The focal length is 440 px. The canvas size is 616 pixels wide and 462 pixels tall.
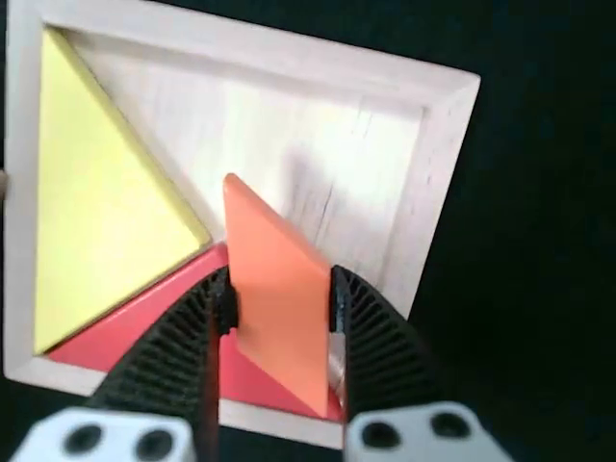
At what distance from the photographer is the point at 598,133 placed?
0.12m

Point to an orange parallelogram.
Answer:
[265, 241]

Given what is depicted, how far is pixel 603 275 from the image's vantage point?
13.5 centimetres

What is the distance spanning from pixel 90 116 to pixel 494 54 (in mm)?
113

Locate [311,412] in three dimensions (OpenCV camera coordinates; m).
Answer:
(0.003, 0.063, 0.146)

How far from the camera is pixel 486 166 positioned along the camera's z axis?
12.7cm

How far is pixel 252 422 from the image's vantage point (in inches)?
5.84

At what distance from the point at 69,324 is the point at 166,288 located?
3.5cm

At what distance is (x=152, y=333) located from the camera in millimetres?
101

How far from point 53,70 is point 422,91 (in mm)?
100

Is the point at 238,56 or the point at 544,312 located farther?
the point at 544,312

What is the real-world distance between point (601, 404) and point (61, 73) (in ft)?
0.65

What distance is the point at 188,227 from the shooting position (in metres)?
0.13

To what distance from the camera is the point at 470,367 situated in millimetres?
145

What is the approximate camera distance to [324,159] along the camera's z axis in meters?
0.13

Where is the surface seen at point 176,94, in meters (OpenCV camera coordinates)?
(-0.035, -0.037, 0.124)

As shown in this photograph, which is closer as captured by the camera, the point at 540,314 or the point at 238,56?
the point at 238,56

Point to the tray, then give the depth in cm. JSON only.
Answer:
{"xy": [438, 192], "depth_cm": 12.9}
